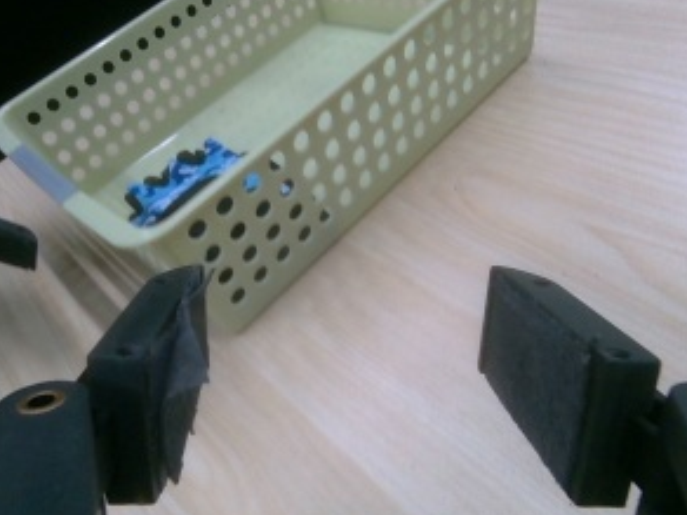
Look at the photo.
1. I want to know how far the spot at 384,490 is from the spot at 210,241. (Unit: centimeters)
It's about 11.7 centimeters.
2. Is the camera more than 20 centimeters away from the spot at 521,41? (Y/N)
Y
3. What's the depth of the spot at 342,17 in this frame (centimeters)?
42.7 centimeters.
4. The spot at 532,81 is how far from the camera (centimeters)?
Its depth is about 32.1 centimeters.
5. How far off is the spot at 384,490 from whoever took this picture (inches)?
The camera is 7.4 inches from the spot at 384,490.
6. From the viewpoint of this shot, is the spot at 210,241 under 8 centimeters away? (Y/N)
N
